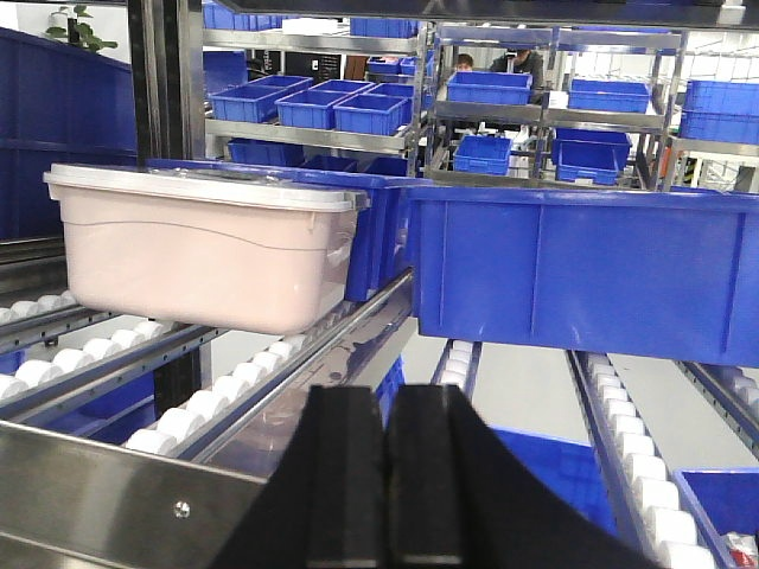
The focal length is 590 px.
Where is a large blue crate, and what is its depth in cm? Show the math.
Position in the image: (591, 263)
Edge pixels: (581, 348), (586, 191)
Size in pixels = sqrt((586 - 581)**2 + (348 - 191)**2) = 157 px
Physical size ~ 16.8 cm
Distance from the camera = focal length * physical size / size in pixels = 590 * 16.8 / 157 = 63.1 cm
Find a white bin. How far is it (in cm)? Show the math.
Position in the image: (209, 249)
Edge pixels: (64, 227), (346, 266)
Size in pixels = sqrt((346 - 64)**2 + (266 - 227)**2) = 285 px
Physical size ~ 29.0 cm
Distance from the camera = focal length * physical size / size in pixels = 590 * 29.0 / 285 = 60.0 cm
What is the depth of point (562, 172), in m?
2.26
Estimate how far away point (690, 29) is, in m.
0.88
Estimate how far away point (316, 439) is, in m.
0.10
